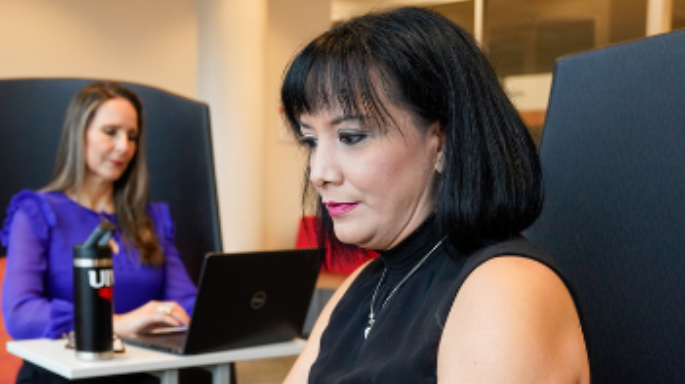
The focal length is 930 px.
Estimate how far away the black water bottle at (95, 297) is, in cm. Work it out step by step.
Opposite edges: (100, 222), (99, 358)
True size ~ 29.2 cm
Size in pixels = sqrt((100 - 99)**2 + (358 - 222)**2) = 136 px
Distance = focal length * true size / size in pixels = 930 * 29.2 / 136 = 199.7 cm
